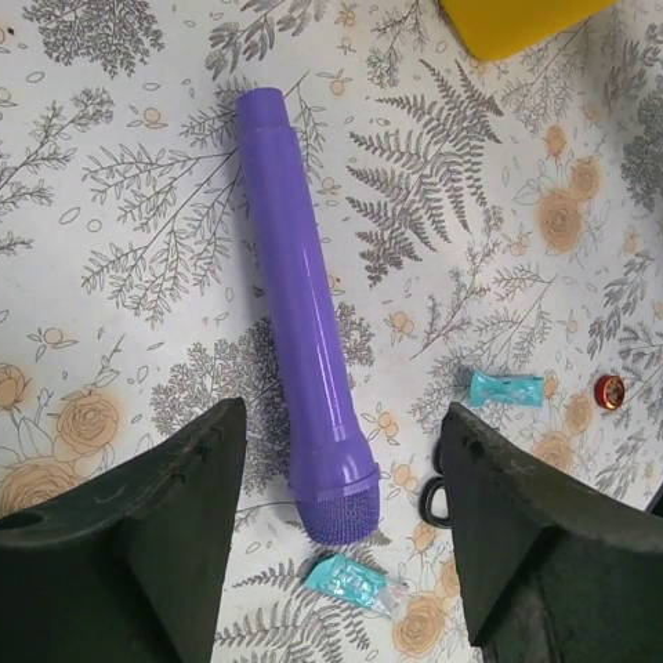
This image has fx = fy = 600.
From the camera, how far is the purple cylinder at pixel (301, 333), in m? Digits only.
0.30
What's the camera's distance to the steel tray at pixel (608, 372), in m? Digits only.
No steel tray in this image
